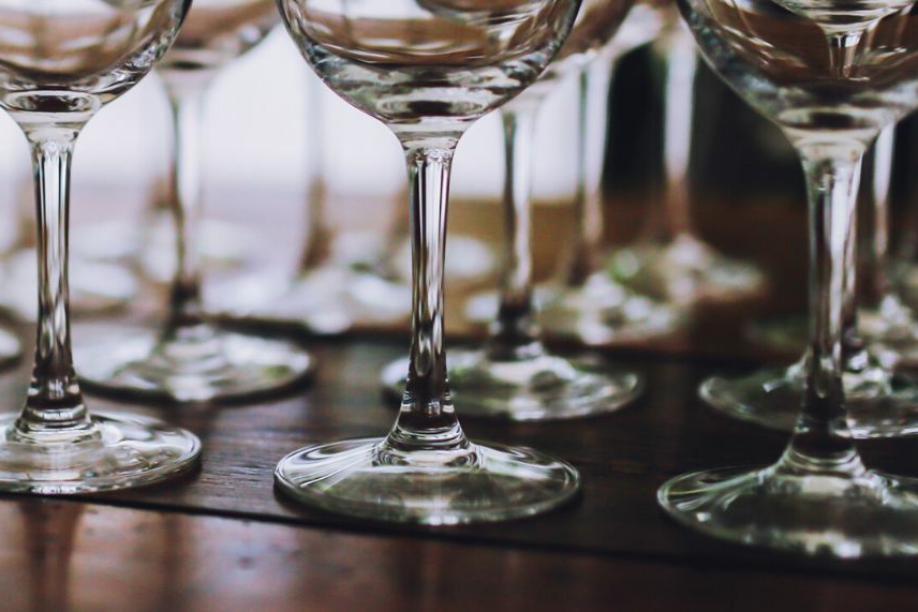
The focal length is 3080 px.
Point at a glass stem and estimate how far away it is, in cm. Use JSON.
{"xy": [827, 311], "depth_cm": 65.8}
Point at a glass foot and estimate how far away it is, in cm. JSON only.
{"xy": [823, 511], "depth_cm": 63.6}
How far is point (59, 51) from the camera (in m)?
0.67
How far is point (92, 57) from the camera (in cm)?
67.1
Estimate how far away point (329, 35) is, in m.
0.66
